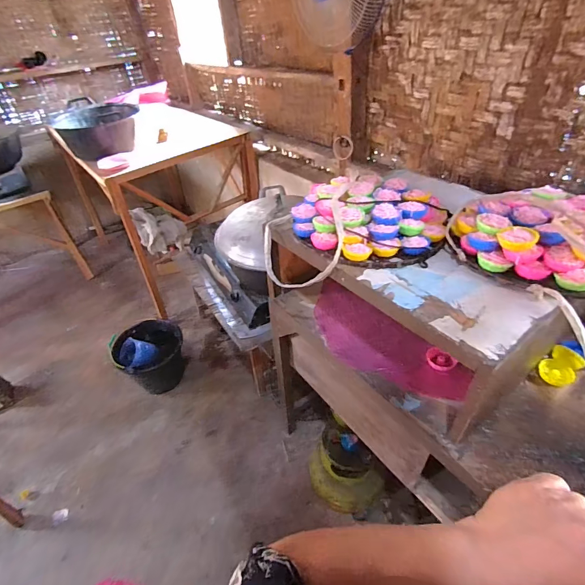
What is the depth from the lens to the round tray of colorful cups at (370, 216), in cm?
83.6
